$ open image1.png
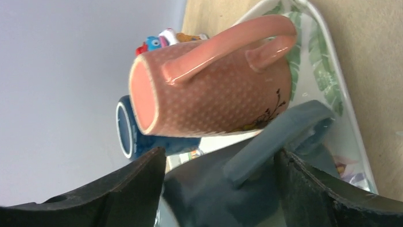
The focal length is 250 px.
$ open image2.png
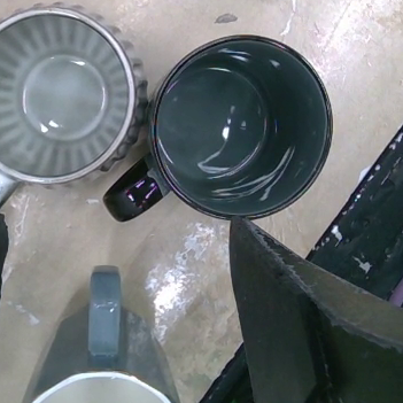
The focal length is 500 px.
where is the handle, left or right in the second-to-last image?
right

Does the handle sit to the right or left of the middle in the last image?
left

